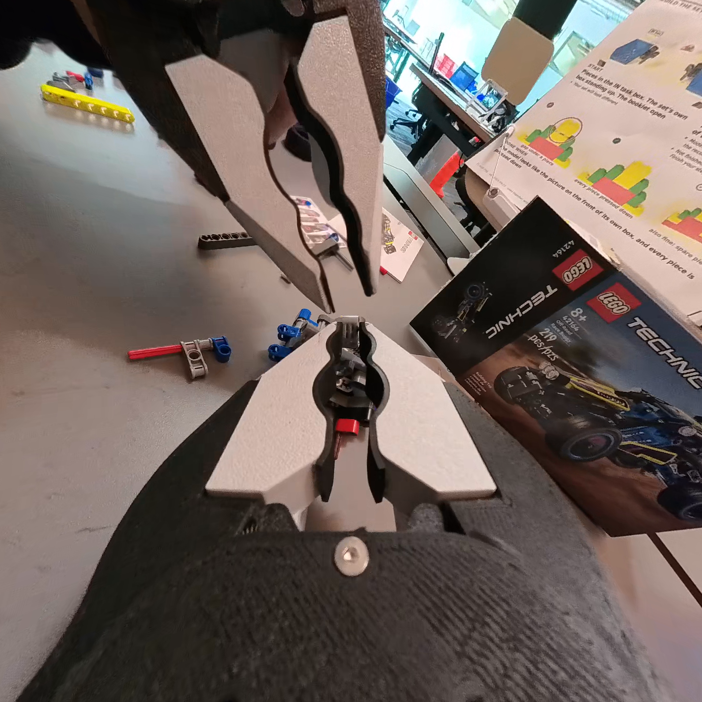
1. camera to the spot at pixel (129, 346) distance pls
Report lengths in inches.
About 6.0 inches
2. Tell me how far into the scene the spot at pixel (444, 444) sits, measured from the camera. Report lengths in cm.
About 7.4 centimeters
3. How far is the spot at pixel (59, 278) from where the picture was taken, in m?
About 0.154 meters
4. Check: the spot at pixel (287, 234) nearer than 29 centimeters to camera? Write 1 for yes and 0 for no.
1
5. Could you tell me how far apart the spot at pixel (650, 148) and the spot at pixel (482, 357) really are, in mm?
About 267 millimeters
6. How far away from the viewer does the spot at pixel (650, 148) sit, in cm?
About 28.3 centimeters
